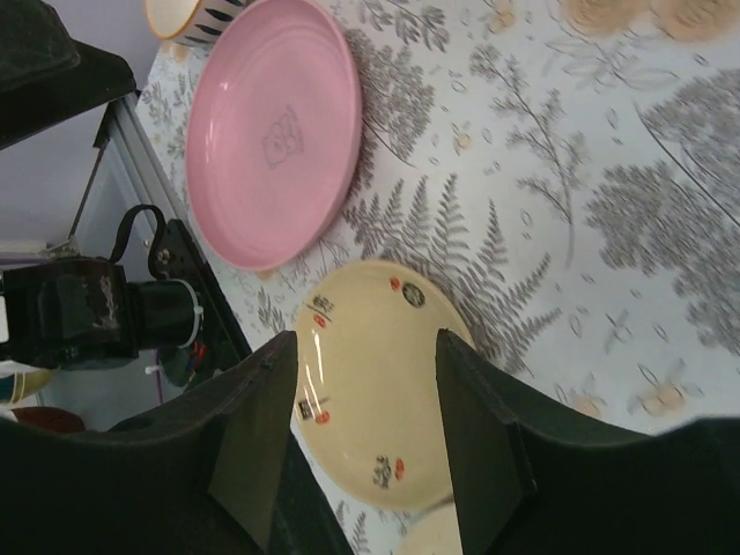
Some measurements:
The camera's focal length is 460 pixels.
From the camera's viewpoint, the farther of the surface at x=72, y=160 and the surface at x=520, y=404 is the surface at x=72, y=160.
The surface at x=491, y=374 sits 10 cm from the camera.
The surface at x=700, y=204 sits 19 cm from the camera.
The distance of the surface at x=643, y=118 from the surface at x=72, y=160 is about 64 cm.
